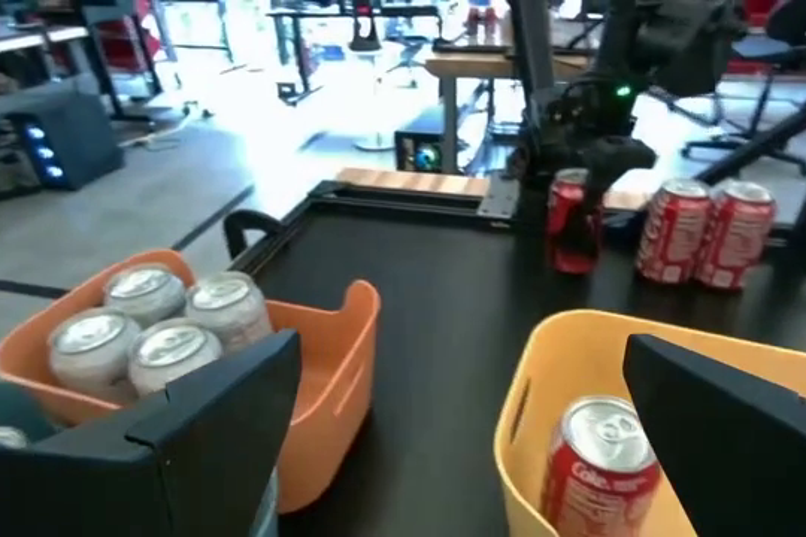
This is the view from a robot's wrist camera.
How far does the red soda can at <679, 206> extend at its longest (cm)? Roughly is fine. It's 13 cm long.
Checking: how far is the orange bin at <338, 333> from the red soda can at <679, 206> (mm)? ~416 mm
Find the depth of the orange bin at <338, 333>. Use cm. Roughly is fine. It's roughly 49 cm from the lens.
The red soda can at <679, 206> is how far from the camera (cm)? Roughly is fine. It's about 56 cm away.
